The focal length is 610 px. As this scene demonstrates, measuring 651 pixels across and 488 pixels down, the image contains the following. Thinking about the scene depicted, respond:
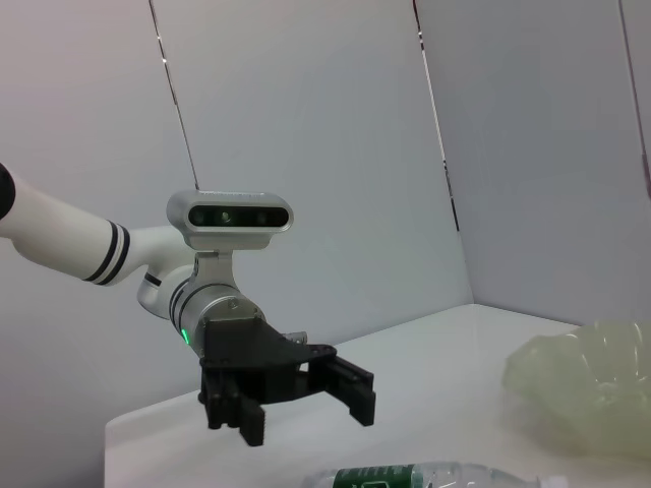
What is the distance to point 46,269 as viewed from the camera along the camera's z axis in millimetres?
836

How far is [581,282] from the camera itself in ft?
2.58

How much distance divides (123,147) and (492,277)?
58.2 cm

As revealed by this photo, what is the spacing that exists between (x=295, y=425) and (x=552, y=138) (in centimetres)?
46.3

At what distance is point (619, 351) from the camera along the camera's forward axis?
1.980 feet

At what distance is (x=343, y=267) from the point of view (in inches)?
38.34

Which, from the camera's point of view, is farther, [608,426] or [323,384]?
[608,426]

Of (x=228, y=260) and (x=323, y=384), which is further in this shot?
(x=228, y=260)

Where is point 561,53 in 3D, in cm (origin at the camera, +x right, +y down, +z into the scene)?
(26.5, -22.2, 71.9)

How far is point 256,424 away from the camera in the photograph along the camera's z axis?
36.1cm

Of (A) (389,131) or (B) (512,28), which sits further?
(A) (389,131)

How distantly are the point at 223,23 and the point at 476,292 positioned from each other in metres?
0.58

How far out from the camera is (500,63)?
82.3 cm

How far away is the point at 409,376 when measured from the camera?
0.76 metres

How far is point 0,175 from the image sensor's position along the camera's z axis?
0.47m

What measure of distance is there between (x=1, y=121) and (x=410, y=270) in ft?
2.06

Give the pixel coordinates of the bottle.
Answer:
(438, 476)

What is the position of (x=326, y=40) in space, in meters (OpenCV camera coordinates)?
(-0.010, -0.315, 0.948)
